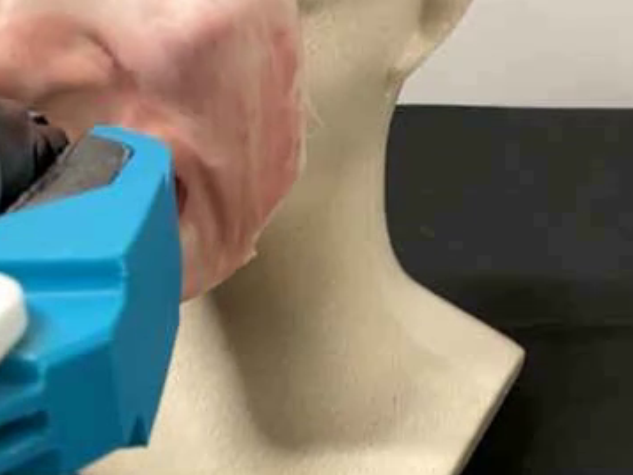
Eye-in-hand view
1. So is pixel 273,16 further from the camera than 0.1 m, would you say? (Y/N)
Y
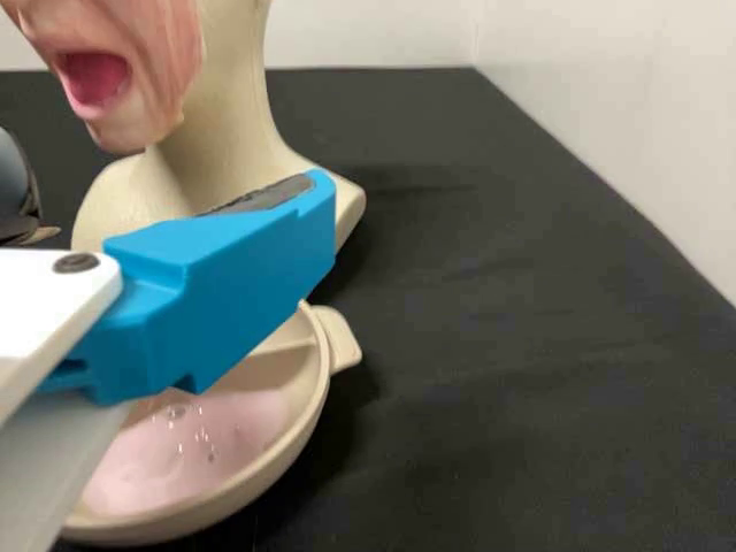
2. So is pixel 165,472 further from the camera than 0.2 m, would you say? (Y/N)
Y
